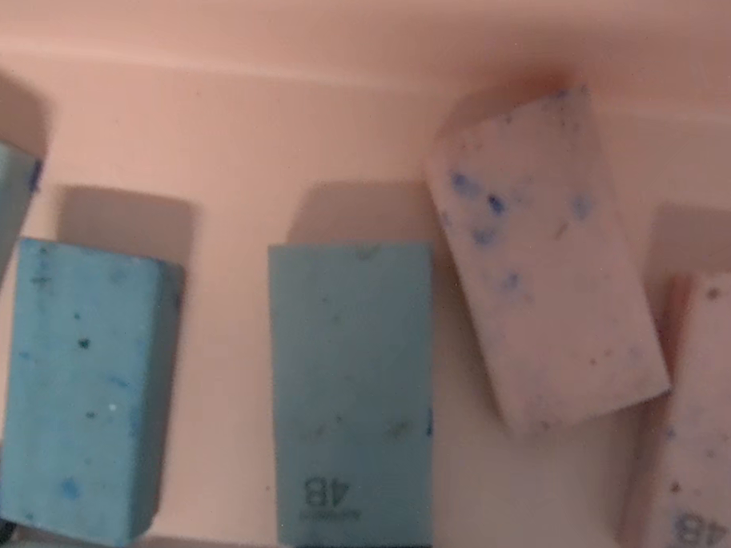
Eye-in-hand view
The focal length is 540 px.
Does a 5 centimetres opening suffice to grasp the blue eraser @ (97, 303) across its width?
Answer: Yes.
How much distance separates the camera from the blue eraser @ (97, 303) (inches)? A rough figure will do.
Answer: 3 inches.
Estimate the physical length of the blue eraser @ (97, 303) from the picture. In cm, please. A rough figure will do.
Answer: 5 centimetres.
